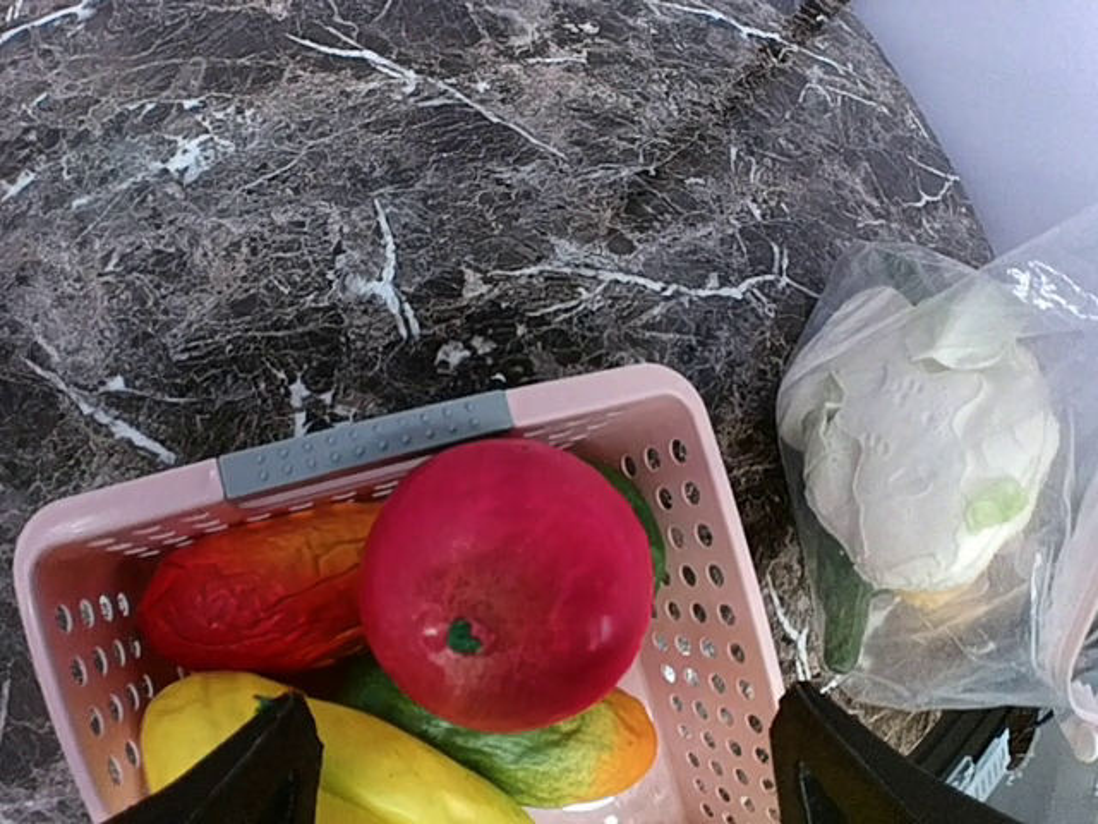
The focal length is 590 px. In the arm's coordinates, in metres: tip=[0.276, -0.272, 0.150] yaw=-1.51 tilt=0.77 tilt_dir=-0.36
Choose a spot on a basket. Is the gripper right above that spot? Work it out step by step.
Basket: pixel (707, 678)
Going straight down, the gripper lands at: (502, 698)
Error right in the picture ≈ 0.101 m
Error up in the picture ≈ -0.017 m, ignoring height (the point only appears above the landing spot because of the viewpoint)
Picture right, in the arm's axes = (cos(yaw), sin(yaw)) = (cos(-1.51), sin(-1.51)) = (0.061, -0.998)
Picture up, in the arm's axes = (-sin(yaw), cos(yaw)) = (0.998, 0.061)
Move = error right × picture right + error up × picture up = 0.101 × (0.061, -0.998) + (-0.017) × (0.998, 0.061) = (-0.011, -0.102) m
Target = tip + move = (0.276, -0.272) + (-0.011, -0.102) = (0.265, -0.374) m
Distance to move = √((-0.011)² + (-0.102)²) = 0.103 m
Lined up (within 0.02 m)? 0.103 ≥ 0.02, so no
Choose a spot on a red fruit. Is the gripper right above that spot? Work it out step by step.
Red fruit: pixel (508, 562)
Going straight down, the gripper lands at: (502, 698)
Error right in the picture ≈ 0.000 m
Error up in the picture ≈ 0.029 m
Picture right, in the arm's axes = (cos(yaw), sin(yaw)) = (cos(-1.51), sin(-1.51)) = (0.061, -0.998)
Picture up, in the arm's axes = (-sin(yaw), cos(yaw)) = (0.998, 0.061)
Move = error right × picture right + error up × picture up = 0.000 × (0.061, -0.998) + 0.029 × (0.998, 0.061) = (0.029, 0.002) m
Target = tip + move = (0.276, -0.272) + (0.029, 0.002) = (0.305, -0.270) m
Distance to move = √(0.029² + 0.002²) = 0.029 m
Lined up (within 0.02 m)? 0.029 ≥ 0.02, so no
